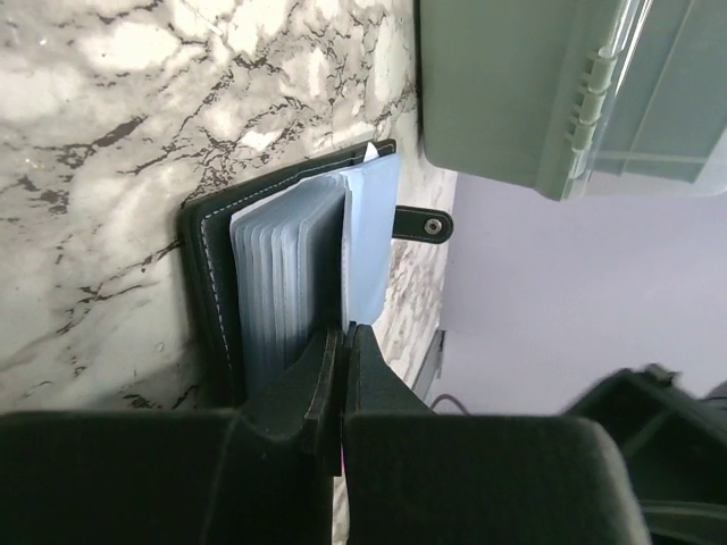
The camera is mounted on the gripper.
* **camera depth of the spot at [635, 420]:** 7.3 inches
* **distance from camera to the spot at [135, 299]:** 3.7 inches
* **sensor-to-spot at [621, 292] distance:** 25.1 inches
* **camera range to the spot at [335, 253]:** 5.7 inches
